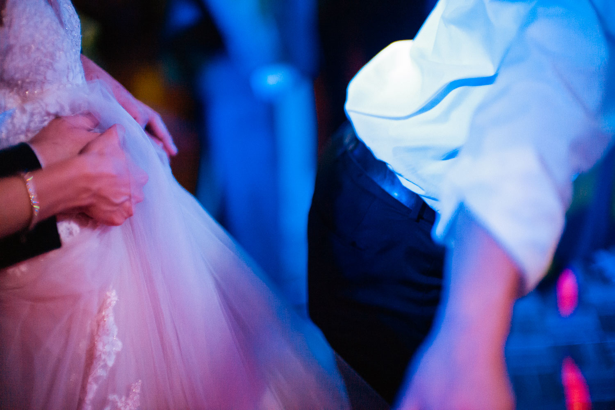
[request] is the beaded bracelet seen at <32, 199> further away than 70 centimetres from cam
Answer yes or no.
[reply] No.
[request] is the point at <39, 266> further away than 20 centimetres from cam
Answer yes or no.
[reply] Yes.
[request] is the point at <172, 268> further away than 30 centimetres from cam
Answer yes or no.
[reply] Yes.
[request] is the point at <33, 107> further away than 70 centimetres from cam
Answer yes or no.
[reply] No.
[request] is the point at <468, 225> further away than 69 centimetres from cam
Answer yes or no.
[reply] No.
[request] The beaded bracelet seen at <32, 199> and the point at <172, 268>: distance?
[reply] About 17.9 centimetres.
